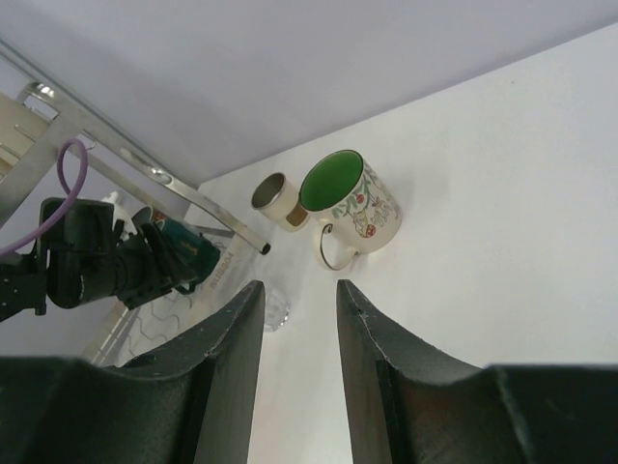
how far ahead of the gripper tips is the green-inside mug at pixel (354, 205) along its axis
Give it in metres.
0.248 metres more.
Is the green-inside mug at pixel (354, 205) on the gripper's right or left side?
Right, as far as I can tell.
